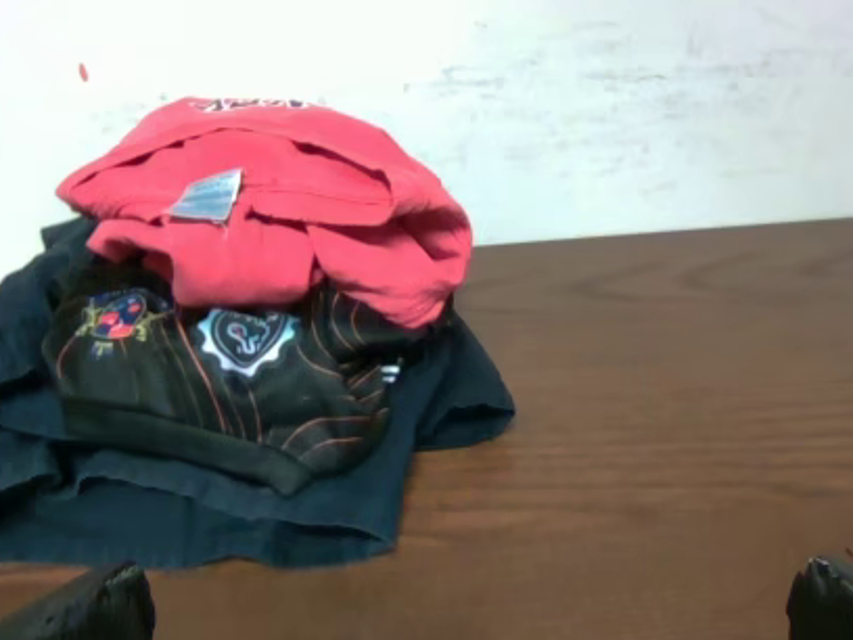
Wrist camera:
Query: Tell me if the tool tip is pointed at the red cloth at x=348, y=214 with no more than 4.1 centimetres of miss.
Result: No.
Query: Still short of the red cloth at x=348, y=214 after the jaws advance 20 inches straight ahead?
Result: No.
